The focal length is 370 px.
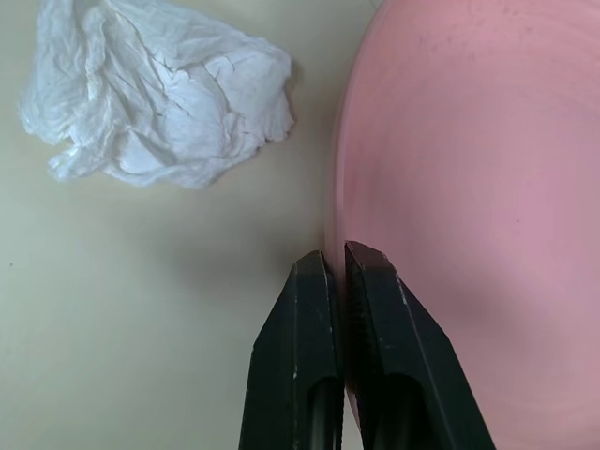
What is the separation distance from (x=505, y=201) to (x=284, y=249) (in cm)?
8.2

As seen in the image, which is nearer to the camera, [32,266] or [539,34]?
[32,266]

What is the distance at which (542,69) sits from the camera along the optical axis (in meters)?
0.146

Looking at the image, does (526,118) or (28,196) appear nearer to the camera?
(28,196)

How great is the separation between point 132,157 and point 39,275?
43 mm

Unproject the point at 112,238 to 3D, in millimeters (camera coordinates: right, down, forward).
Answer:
(-55, 4, 111)

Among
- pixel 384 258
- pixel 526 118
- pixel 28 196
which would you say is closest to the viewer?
pixel 384 258

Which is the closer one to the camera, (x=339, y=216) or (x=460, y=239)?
(x=339, y=216)

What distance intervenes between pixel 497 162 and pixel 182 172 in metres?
0.111

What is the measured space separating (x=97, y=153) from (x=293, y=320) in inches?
3.24

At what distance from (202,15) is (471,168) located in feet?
0.336

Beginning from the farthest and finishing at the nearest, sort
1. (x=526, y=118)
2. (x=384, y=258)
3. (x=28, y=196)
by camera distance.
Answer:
(x=526, y=118) > (x=28, y=196) > (x=384, y=258)

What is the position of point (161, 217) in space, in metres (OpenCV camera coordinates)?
(-0.042, -0.002, 0.114)

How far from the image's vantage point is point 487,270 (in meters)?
0.126

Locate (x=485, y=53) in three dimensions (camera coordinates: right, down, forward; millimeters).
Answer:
(70, -63, 136)

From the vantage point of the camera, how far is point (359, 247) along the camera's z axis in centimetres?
8.3

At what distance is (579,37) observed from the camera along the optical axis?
0.151 metres

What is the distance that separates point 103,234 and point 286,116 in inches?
2.68

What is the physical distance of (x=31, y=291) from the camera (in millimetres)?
106

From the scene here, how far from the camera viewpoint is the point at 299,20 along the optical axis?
0.130 meters

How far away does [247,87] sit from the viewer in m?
0.121

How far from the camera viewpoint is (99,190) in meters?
0.110

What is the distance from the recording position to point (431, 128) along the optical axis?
12.5 cm
